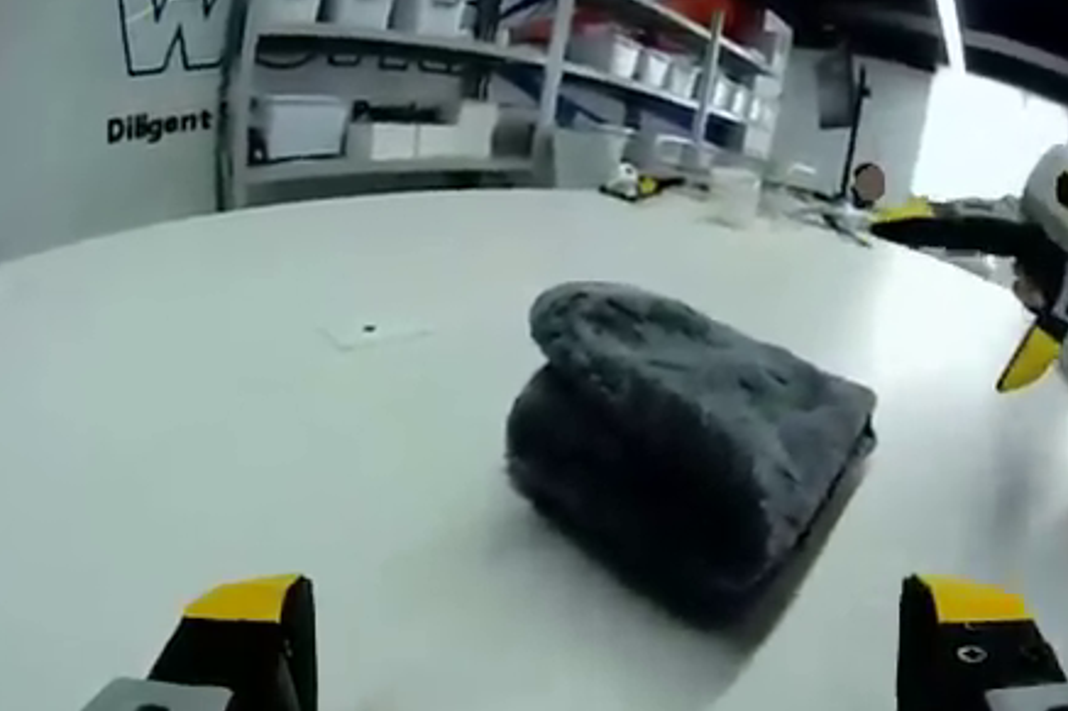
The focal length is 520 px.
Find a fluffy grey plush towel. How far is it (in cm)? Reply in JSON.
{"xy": [687, 445], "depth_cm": 16.7}
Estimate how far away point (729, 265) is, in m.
0.768
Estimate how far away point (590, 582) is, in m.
0.192
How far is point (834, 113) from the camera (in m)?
2.100
